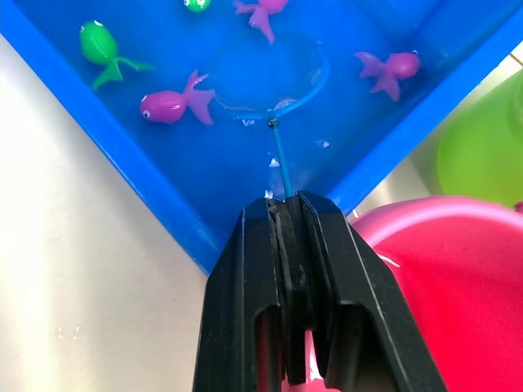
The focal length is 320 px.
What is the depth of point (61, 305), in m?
0.168
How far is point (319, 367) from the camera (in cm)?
6.4
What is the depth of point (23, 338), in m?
0.162
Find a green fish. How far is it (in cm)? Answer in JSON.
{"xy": [99, 44], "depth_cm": 17.2}
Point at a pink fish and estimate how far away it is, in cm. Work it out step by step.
Location: (162, 106)
Opposite edges: (144, 96), (213, 97)
Size in pixels = sqrt((213 - 144)**2 + (97 - 96)**2) = 69 px
Actual size ~ 3.8 cm
Distance from the camera = focal length * actual size / size in pixels = 320 * 3.8 / 69 = 17.6 cm
